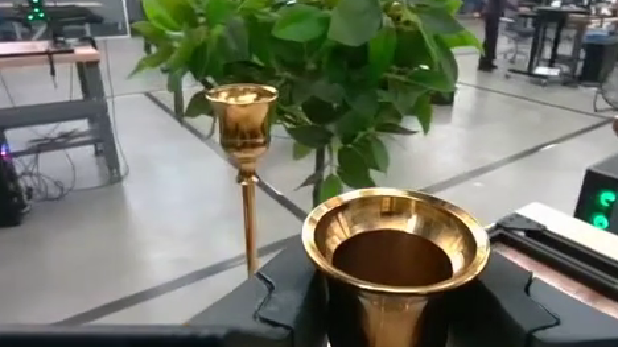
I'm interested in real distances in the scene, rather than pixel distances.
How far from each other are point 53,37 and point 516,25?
16.639ft

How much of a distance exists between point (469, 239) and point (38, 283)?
2464 millimetres

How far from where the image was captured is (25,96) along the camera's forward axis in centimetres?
301.1

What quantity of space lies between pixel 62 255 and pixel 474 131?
3.441 m

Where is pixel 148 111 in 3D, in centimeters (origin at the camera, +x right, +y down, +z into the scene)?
(-170.4, -66.4, 471.2)

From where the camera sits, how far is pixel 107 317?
1928 millimetres

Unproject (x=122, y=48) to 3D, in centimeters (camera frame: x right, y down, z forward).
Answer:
(-262.3, -177.3, 623.3)

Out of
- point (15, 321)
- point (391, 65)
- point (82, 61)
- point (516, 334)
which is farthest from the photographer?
point (82, 61)

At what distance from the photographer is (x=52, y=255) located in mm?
2315

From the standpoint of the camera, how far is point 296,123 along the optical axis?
32.5 cm

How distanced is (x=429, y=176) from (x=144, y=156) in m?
2.273

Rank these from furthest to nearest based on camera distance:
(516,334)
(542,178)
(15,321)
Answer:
(542,178) → (15,321) → (516,334)

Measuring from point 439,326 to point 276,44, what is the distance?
0.238 meters

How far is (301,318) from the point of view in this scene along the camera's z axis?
0.066 m

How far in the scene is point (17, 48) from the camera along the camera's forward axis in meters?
2.654

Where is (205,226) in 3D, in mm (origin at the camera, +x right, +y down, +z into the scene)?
(-620, 319, 2641)

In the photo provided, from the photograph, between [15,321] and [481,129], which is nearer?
[15,321]

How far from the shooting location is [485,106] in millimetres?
4686

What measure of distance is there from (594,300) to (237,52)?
61.7cm

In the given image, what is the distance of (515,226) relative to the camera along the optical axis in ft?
2.438

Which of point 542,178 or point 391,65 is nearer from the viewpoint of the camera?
point 391,65

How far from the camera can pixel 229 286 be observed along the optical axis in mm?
2142

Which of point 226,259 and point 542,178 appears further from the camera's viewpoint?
point 542,178
